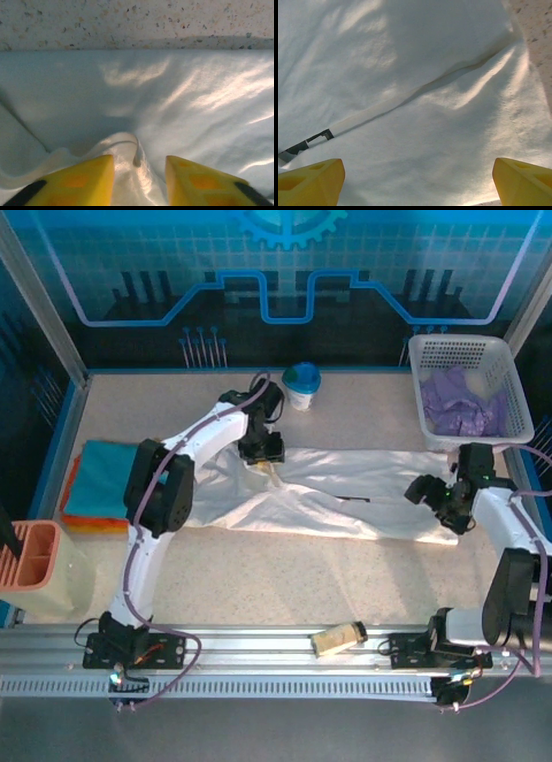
In the approach direction, what's the distance between the fingertips and the small black label at x=303, y=145 in cm? Roughly is fine.
Answer:
~10 cm
Before grasping the small black label at x=303, y=145, should you move the gripper right? (Y/N)
Answer:
N
